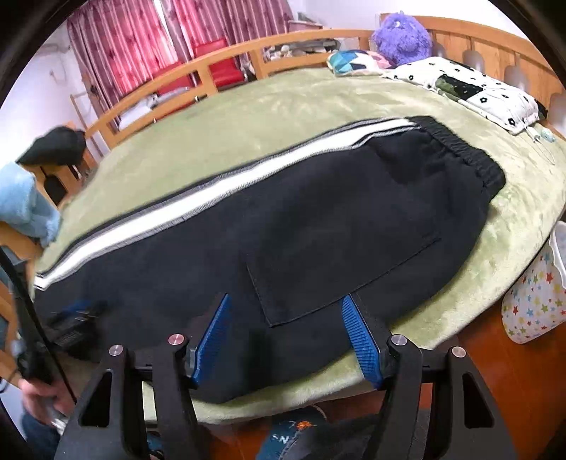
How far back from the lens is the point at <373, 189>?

about 19.6 centimetres

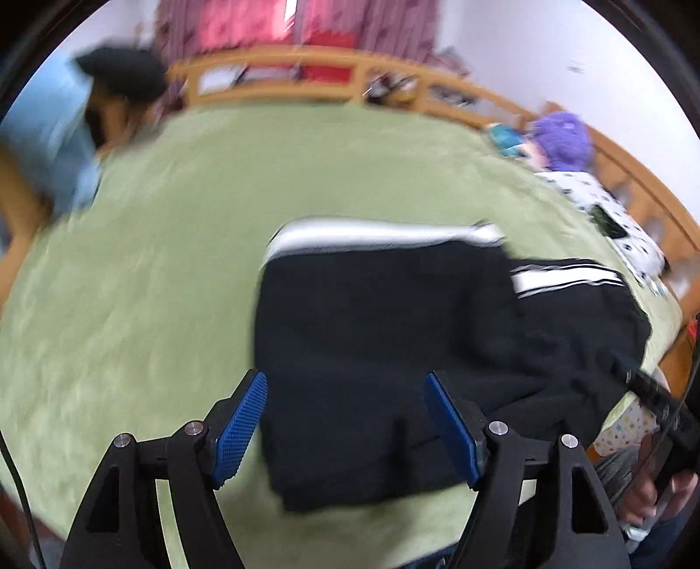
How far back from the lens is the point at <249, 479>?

about 16.0 centimetres

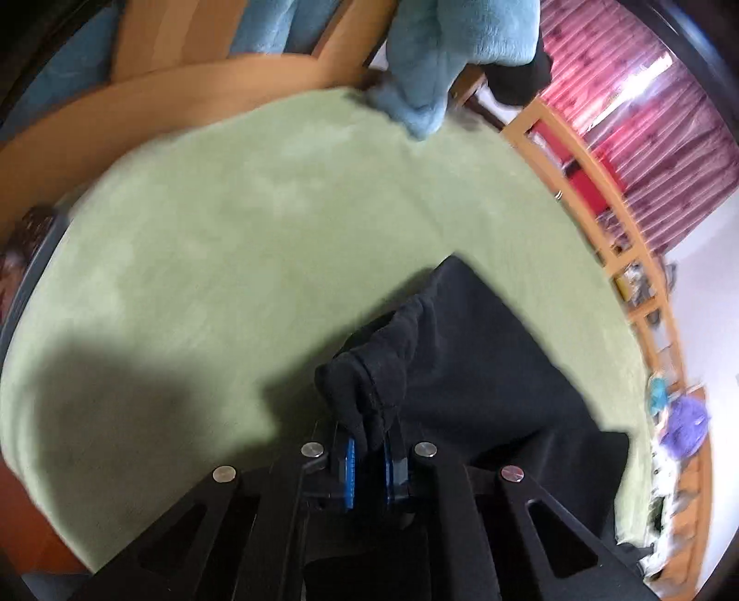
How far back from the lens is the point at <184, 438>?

about 9.8 centimetres

